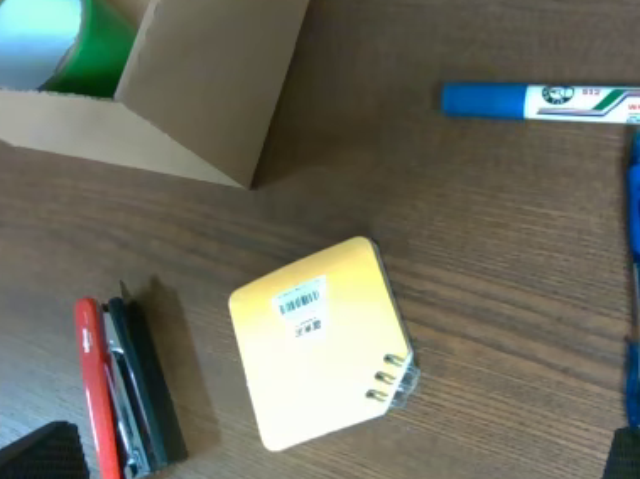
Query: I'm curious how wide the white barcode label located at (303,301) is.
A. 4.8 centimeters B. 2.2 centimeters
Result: B
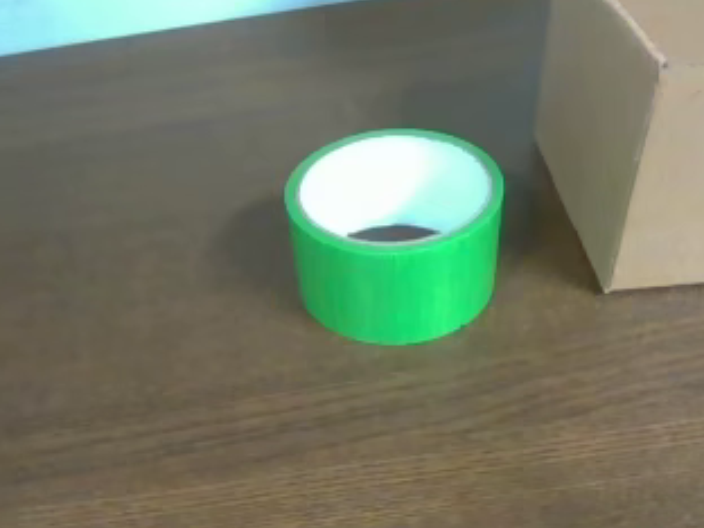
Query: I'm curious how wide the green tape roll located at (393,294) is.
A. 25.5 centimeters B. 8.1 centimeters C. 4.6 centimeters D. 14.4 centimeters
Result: B
